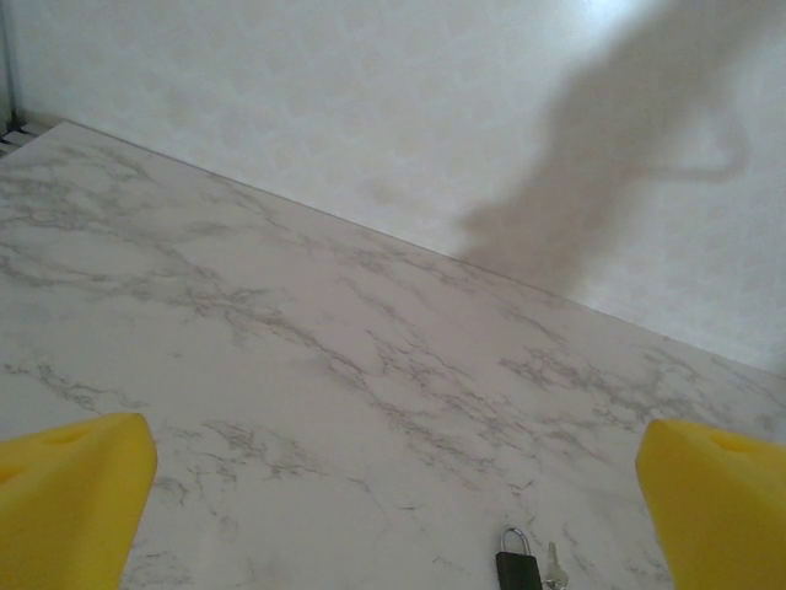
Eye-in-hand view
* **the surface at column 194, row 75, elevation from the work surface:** 109mm
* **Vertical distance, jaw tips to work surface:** 257mm
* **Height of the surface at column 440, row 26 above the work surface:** 251mm
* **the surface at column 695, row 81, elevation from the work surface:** 303mm
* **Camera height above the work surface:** 335mm
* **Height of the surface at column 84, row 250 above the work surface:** 0mm
